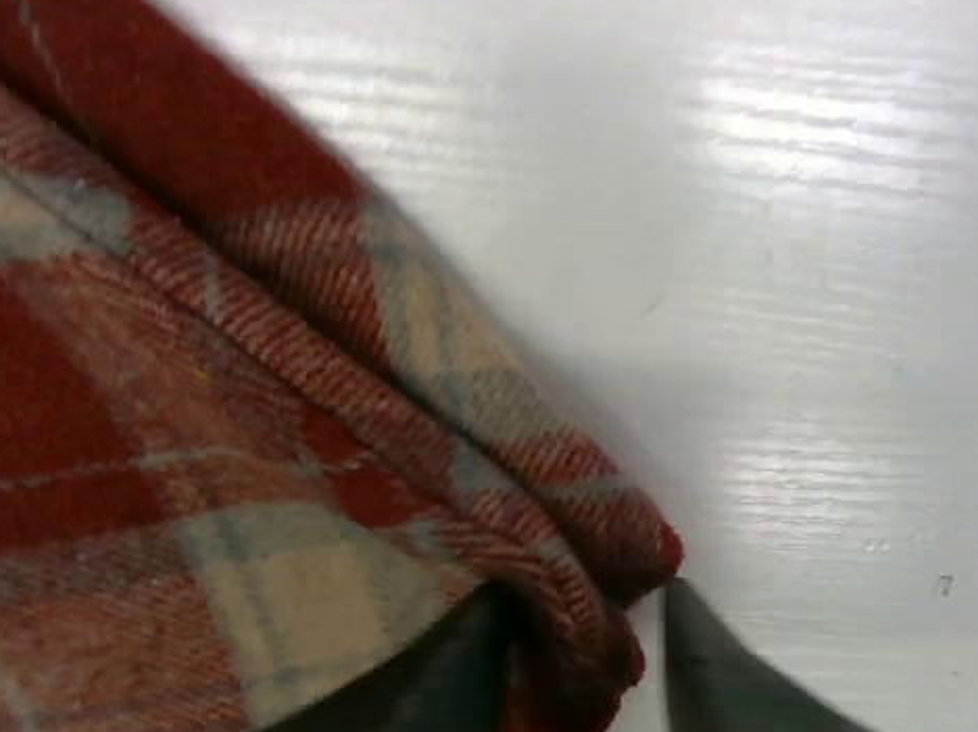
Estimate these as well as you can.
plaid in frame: 1
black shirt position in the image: no black shirt visible
